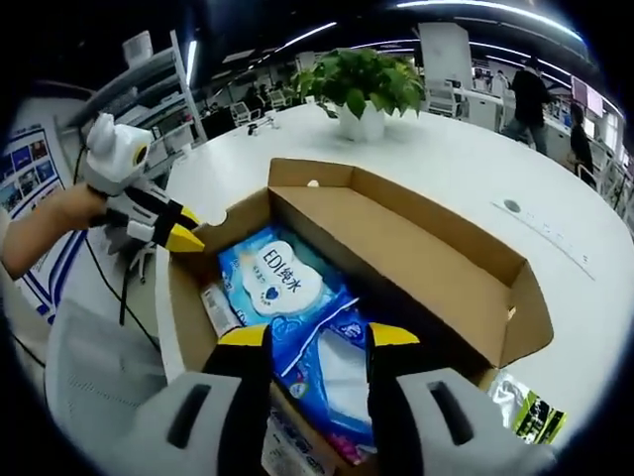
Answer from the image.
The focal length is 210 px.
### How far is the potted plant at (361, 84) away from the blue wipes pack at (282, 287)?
49.9 centimeters

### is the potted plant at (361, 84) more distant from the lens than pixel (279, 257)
Yes

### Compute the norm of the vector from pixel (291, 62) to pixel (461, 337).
701.5 centimeters

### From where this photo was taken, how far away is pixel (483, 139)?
50.5 centimeters

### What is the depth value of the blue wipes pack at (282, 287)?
20.3 centimeters

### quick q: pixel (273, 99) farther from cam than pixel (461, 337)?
Yes

